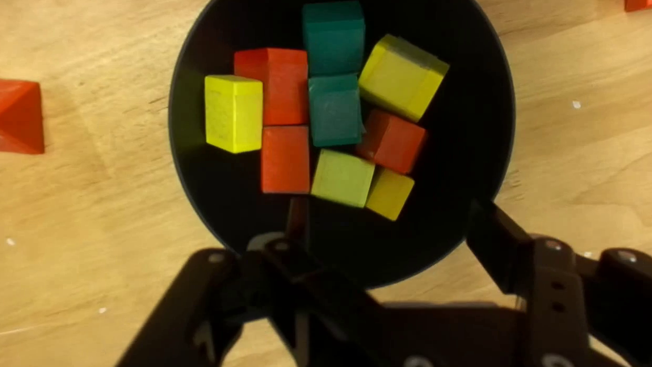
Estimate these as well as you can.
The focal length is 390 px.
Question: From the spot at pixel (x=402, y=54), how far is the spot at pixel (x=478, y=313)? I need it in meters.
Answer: 0.153 m

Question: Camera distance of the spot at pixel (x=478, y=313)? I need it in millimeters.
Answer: 93 mm

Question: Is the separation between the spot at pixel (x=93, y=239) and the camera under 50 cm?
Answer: yes

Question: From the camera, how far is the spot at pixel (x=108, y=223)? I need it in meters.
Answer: 0.264 m

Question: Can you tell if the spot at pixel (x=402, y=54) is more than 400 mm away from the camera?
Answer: no

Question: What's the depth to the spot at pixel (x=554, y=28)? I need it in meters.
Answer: 0.246 m

